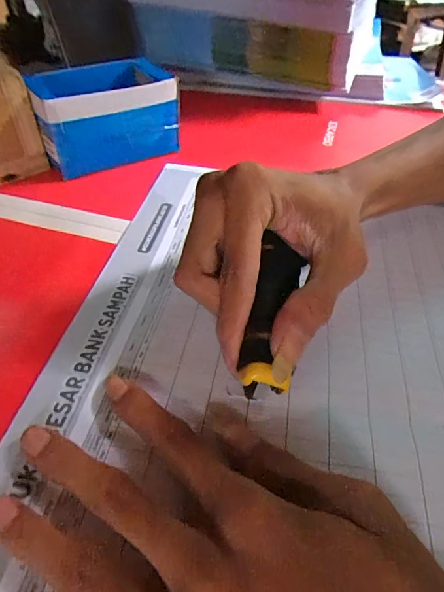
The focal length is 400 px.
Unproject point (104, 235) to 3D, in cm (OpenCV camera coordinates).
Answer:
(-8.5, -4.4, 29.1)

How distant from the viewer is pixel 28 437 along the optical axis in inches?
6.79

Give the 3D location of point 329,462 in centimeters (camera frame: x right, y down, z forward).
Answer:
(4.8, 7.3, 17.4)

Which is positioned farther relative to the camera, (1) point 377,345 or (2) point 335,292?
(1) point 377,345

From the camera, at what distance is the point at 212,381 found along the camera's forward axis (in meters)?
0.20

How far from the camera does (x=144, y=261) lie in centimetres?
26.6

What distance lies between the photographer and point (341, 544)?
4.94 inches

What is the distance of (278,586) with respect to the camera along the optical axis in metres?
0.12

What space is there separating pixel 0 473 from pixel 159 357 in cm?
8.5

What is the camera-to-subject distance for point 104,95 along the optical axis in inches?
12.35

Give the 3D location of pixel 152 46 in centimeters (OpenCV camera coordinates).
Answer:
(-9.8, -35.2, 56.3)

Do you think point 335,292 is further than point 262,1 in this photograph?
No

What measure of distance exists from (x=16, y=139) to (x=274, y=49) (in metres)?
0.31

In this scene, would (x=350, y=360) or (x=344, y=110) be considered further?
(x=344, y=110)

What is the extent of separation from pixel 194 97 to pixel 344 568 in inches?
19.87

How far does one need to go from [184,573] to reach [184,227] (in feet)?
0.71

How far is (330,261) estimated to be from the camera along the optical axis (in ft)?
0.62

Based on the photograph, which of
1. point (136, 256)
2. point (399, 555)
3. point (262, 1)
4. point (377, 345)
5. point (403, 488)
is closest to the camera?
point (399, 555)

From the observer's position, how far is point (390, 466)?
0.569ft

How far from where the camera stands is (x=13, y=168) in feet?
1.10

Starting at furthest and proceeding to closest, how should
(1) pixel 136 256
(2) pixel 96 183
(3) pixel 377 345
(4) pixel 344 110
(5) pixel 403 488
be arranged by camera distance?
(4) pixel 344 110 > (2) pixel 96 183 > (1) pixel 136 256 > (3) pixel 377 345 > (5) pixel 403 488

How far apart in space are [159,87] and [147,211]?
0.362 ft

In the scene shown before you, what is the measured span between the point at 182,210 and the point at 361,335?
16.6 centimetres
